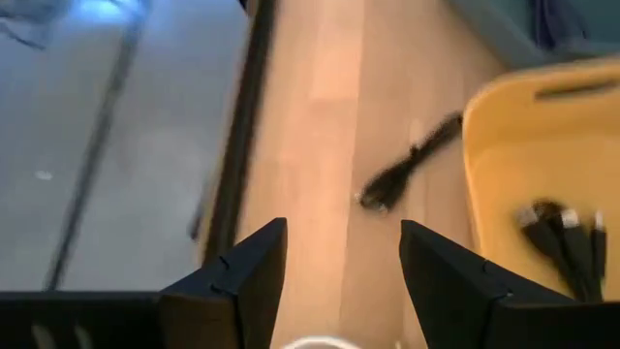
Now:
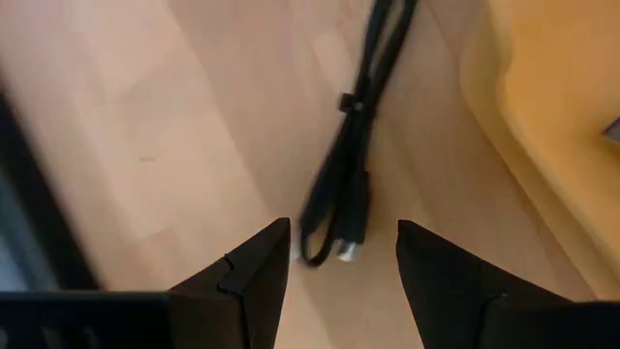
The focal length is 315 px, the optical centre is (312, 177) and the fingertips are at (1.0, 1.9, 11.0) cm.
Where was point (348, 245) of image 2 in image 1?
[382, 206]
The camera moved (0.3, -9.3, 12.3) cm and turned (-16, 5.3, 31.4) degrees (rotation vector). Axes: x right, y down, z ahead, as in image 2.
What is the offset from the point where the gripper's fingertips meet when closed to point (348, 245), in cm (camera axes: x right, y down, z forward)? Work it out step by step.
Same point in image 1: (382, 206)
Lens distortion: small
Corrected for the turn = (382, 206) rotated by (16, -5.3, -31.4) degrees = (336, 88)
Disparity in y = 88 - 245 = -157 px
Pixels from centre = 88 - 177 = -89 px
Depth = (focal length * move down - pixels from centre * move ahead) / disparity = (315 * (-9.3) - (-89) * 12.3) / (-157) = (-2929.5 - (-1094.7)) / (-157) = -1834.8 / (-157) = 11.7 cm
Right of the camera = (x - centre x) * depth / focal length = (348 - 312) * 11.7 / 315 = 1.3 cm
Down from the camera = (y - centre y) * depth / focal length = (245 - 177) * 11.7 / 315 = 2.5 cm
Offset = (right, down, depth) - fingertips = (1.3, 2.5, 11.7) - (1.0, 1.9, 11.0) = (0.3, 0.6, 0.7) cm
Between the fingers? yes
